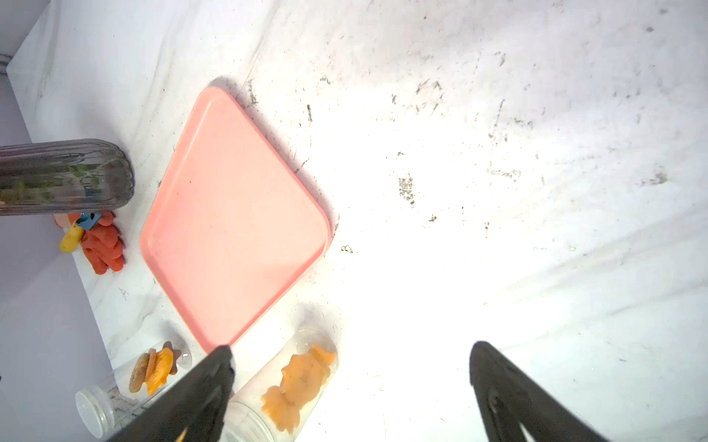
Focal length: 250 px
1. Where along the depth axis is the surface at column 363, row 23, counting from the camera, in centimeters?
20.8
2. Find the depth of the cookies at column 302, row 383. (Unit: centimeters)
24.5
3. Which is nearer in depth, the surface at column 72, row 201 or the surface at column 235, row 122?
surface at column 235, row 122
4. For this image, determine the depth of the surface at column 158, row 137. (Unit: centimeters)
34.7
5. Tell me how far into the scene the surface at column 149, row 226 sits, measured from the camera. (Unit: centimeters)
38.3
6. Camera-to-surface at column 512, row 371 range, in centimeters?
7.5
